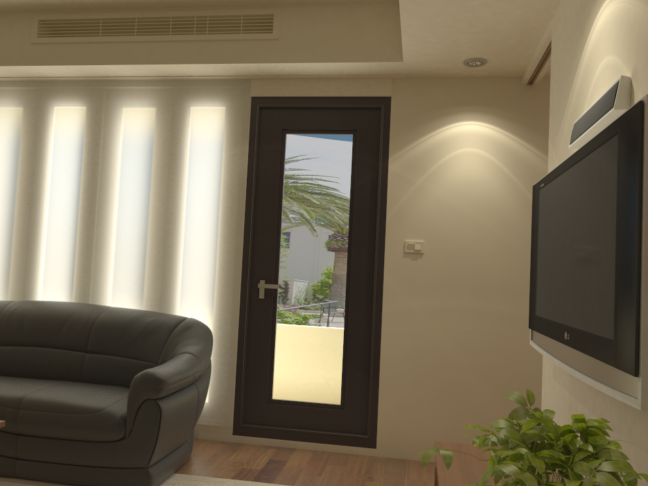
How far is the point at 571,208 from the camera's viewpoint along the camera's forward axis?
2.03 m

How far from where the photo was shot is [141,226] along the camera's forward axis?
4.25 meters

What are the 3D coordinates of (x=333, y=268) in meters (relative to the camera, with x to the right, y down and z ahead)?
(0.07, 0.18, 4.08)

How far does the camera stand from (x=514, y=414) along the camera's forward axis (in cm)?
135

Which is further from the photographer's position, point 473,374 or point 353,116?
point 353,116

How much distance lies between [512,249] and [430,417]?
1.24 m

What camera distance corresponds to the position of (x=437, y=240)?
3917mm

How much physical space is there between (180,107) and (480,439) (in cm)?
352

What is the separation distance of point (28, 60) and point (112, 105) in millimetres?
627

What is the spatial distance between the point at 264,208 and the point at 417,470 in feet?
6.66

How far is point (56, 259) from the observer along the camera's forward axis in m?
4.34

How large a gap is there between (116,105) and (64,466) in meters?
2.55

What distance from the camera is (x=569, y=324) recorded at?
1.99 m

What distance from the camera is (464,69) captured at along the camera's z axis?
150 inches

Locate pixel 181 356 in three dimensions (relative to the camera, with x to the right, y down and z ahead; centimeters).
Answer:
(-88, 70, 356)

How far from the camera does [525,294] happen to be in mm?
3804

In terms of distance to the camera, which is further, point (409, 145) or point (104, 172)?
point (104, 172)

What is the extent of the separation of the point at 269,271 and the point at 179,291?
671 millimetres

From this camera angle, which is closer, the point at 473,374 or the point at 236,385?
the point at 473,374

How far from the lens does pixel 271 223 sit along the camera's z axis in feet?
13.6

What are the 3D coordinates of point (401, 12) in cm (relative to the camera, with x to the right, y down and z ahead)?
(41, -121, 302)
